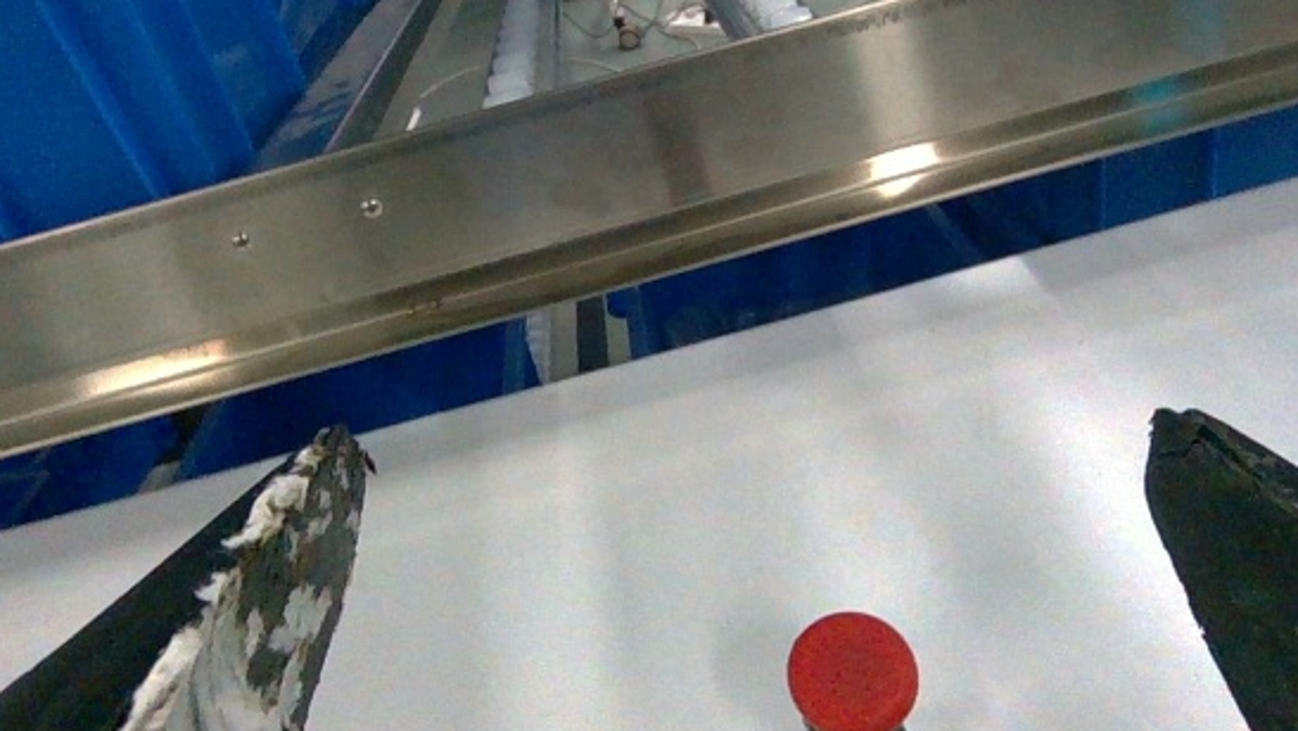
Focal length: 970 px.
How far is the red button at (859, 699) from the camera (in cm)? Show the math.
Real size ≈ 3.5 cm
Edge pixels: (794, 702), (917, 697)
Apparent size = √((917 - 794)² + (702 - 697)²) = 123 px
Depth = focal length × real size / apparent size = 970 × 3.5 / 123 = 27.6 cm
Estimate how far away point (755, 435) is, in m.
0.459
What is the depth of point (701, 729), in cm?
35.1
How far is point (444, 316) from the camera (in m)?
0.439
